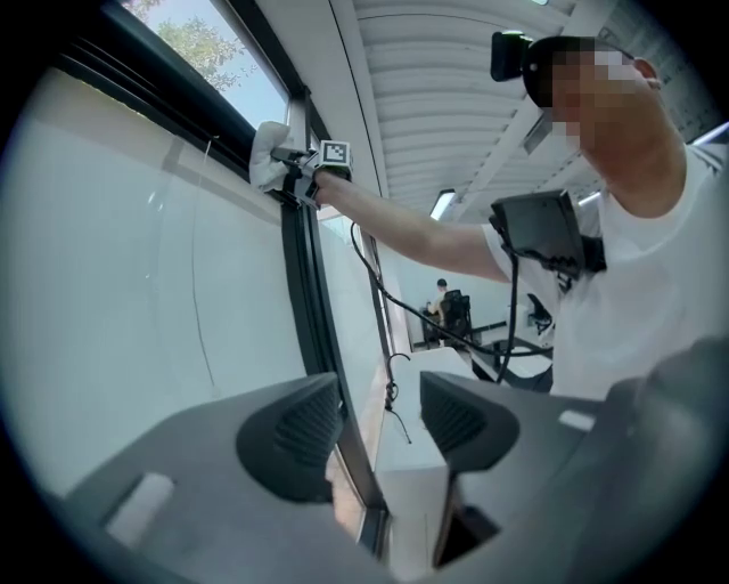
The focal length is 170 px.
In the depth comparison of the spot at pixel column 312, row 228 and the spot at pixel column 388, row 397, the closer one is the spot at pixel column 312, row 228.
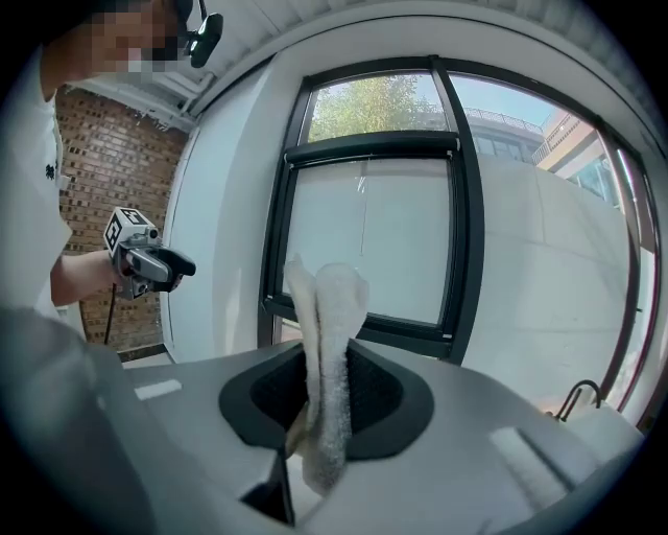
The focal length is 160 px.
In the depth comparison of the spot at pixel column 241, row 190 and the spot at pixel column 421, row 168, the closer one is the spot at pixel column 421, row 168.
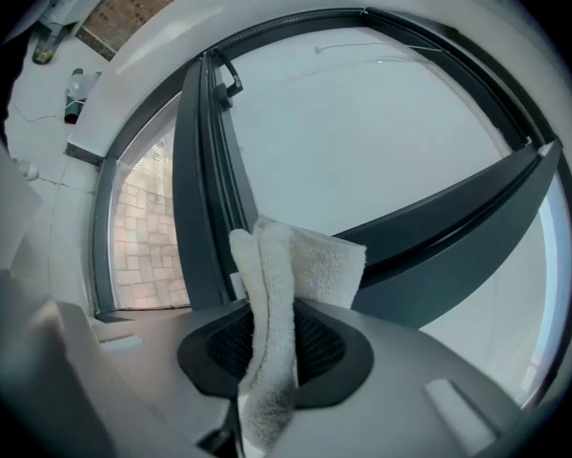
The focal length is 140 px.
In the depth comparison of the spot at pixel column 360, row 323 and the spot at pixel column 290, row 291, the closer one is the spot at pixel column 360, row 323.
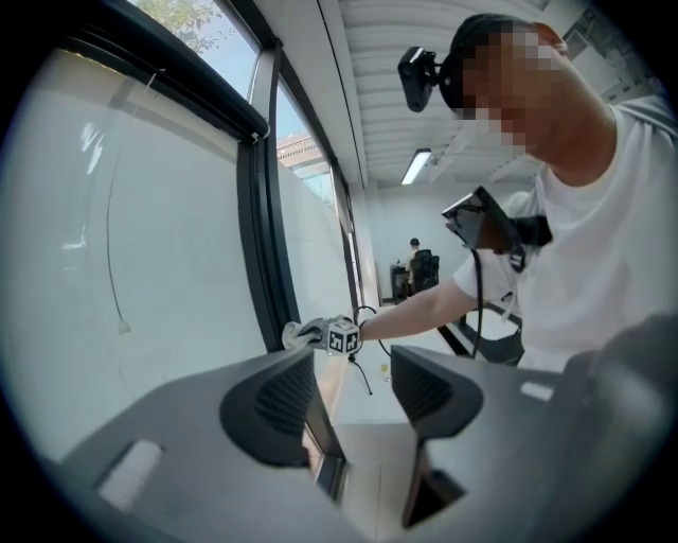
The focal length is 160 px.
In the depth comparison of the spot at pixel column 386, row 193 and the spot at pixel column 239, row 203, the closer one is the spot at pixel column 239, row 203.
